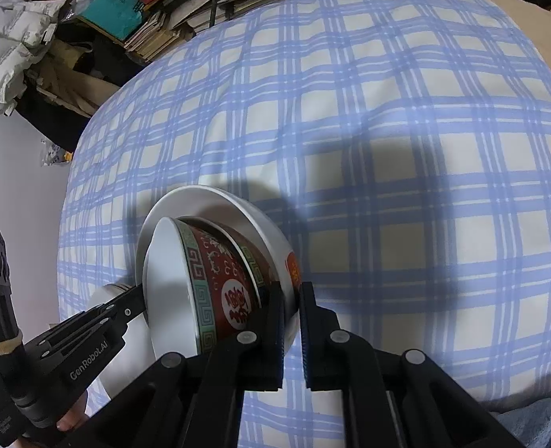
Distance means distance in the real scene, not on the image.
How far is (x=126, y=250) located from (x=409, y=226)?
278 mm

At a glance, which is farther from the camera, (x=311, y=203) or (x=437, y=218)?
(x=311, y=203)

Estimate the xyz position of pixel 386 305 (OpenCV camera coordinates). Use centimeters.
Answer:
(6.8, 5.0, 13.4)

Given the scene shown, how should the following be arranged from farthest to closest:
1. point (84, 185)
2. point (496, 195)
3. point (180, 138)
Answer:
point (84, 185), point (180, 138), point (496, 195)

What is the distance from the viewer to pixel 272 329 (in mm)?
84

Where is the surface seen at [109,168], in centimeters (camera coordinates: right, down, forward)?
(-25.0, -8.3, 29.9)

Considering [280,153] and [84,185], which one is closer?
[280,153]

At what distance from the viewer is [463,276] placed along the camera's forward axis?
11.3 centimetres

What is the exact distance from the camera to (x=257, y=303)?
0.372ft

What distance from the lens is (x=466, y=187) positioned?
0.386 feet

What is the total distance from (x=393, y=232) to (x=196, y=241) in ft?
0.367

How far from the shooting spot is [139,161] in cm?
25.2

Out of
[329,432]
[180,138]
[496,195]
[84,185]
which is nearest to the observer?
[496,195]

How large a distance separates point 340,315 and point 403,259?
0.053 metres

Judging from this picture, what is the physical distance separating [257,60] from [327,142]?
12.2 centimetres

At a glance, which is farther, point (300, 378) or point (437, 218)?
point (300, 378)

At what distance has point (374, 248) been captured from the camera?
14.2 centimetres

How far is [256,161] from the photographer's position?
186mm

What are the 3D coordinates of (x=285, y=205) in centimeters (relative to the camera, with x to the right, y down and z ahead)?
(0.7, -1.3, 17.3)

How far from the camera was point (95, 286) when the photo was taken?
0.279 metres

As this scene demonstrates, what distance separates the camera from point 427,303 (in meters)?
0.122

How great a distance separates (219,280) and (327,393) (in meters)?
0.120

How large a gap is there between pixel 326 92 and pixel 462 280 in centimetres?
16.6
